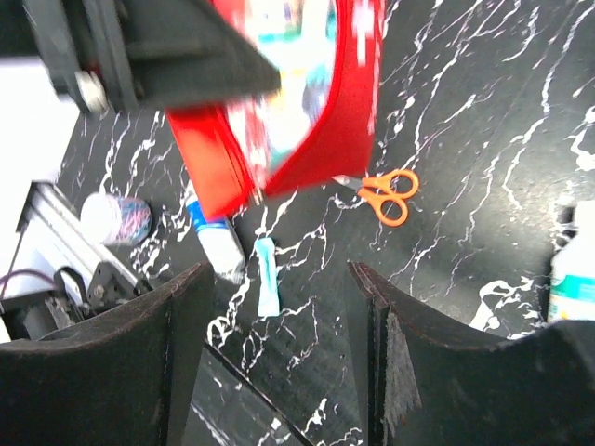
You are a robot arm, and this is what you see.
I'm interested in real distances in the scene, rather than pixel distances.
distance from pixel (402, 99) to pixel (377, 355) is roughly 10.2 in
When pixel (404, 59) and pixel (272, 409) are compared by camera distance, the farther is pixel (272, 409).
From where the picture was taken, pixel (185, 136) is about 6.8 in away.
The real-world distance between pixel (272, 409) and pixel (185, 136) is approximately 11.3 in.
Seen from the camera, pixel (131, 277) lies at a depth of 18.2 in.
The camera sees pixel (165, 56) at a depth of 6.3 in.
